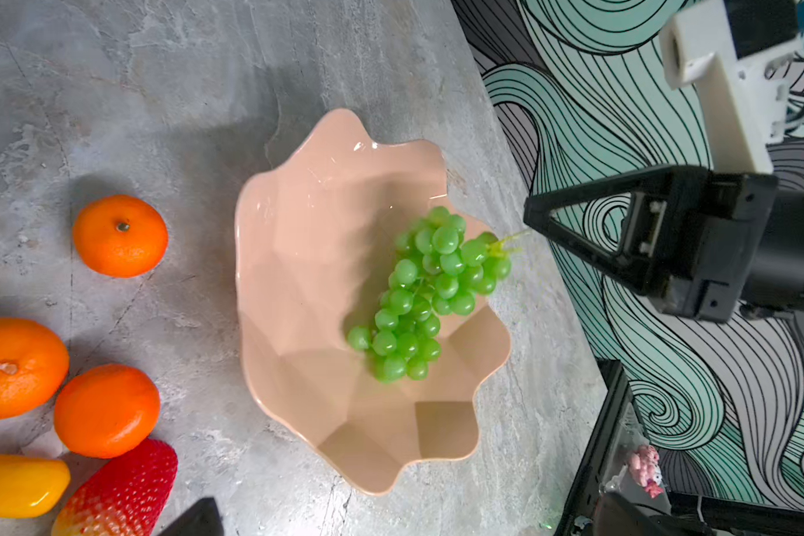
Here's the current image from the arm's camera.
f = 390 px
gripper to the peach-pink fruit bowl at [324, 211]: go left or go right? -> Left, judging by the image.
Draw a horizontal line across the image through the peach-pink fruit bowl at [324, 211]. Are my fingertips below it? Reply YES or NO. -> YES.
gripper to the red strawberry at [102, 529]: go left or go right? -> Left, judging by the image.
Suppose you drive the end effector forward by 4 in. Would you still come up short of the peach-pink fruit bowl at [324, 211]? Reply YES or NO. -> YES
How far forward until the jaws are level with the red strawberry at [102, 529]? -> About 5.3 cm.
